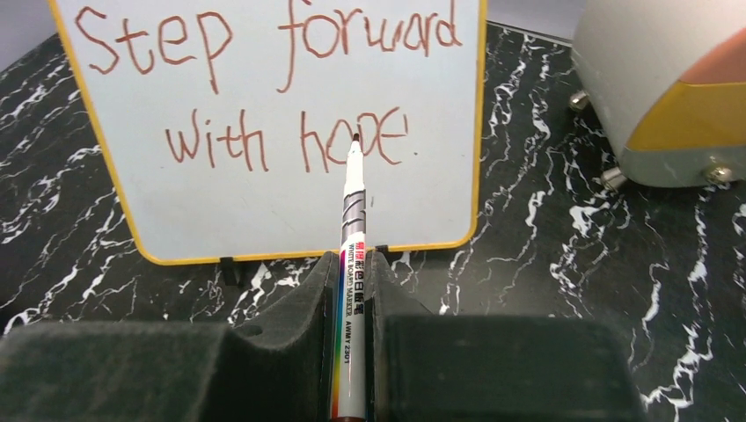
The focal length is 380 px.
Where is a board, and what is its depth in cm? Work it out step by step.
Location: (234, 87)
Endpoints: (95, 132), (480, 132)
Apparent size = 480 - 95 = 385 px
Actual size ≈ 34.8 cm
Depth = focal length × actual size / apparent size = 380 × 34.8 / 385 = 34.3 cm
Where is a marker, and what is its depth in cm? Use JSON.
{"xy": [348, 365], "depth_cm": 10.7}
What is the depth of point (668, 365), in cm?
35.7
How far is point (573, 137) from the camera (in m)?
0.491
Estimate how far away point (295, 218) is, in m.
0.379
